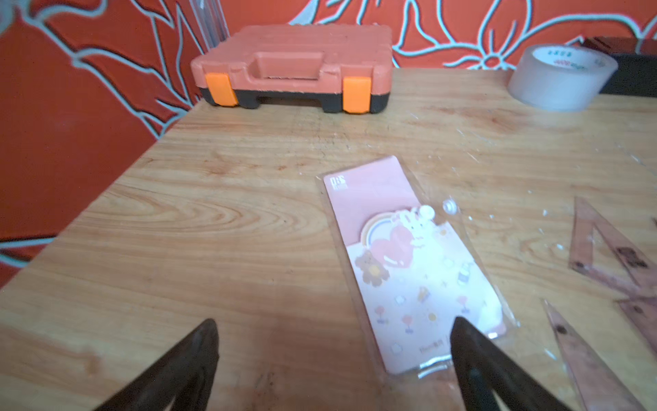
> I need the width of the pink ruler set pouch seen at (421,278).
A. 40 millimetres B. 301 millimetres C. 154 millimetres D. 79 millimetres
D. 79 millimetres
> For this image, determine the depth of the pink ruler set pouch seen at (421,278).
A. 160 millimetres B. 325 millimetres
A. 160 millimetres
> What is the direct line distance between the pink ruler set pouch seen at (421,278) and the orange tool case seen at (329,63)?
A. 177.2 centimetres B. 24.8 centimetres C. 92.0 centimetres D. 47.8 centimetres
B. 24.8 centimetres
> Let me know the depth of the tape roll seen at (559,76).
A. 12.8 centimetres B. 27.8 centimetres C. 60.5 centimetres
B. 27.8 centimetres
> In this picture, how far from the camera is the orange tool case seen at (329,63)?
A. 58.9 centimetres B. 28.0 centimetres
B. 28.0 centimetres
